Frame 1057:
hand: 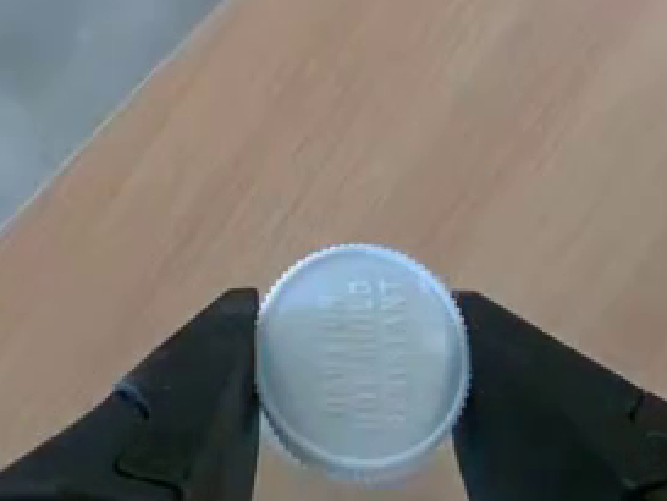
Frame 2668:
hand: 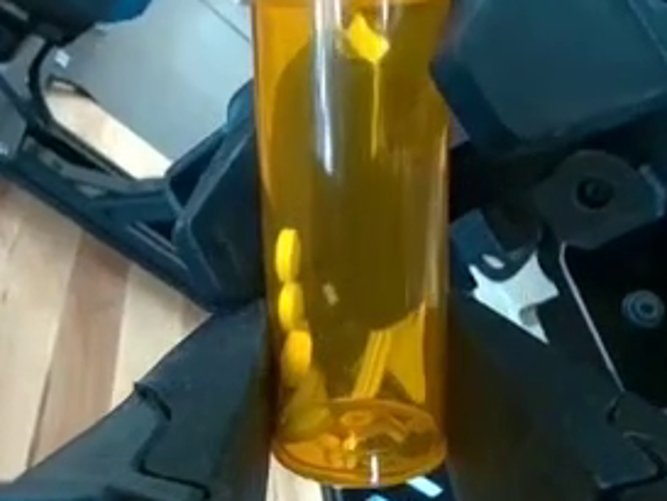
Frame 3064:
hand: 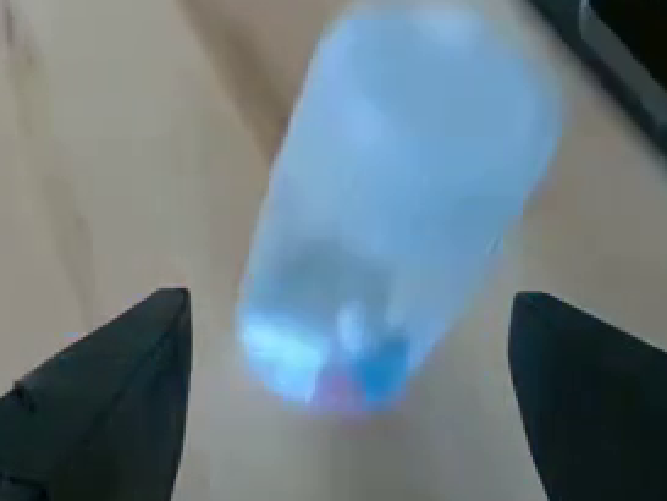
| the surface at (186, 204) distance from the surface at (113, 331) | 0.068 metres |
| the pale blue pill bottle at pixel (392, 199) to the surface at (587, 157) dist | 0.108 metres |
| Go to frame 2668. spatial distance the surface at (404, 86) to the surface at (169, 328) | 0.505 metres |
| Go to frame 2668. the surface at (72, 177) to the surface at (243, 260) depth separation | 0.422 metres |
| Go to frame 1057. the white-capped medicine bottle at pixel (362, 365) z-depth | 0.094 metres |
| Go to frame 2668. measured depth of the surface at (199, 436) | 0.066 metres |
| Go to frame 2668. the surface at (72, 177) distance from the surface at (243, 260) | 0.458 metres |
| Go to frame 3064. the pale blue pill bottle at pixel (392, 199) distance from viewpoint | 0.099 metres |
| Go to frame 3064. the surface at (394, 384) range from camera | 0.138 metres |
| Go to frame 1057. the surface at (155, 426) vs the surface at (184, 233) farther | the surface at (184, 233) |
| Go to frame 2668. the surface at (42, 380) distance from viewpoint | 0.441 metres |
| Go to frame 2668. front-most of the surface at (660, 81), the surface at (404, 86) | the surface at (404, 86) |
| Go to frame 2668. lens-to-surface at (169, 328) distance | 0.573 metres |
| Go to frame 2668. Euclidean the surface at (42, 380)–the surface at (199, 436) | 0.409 metres |
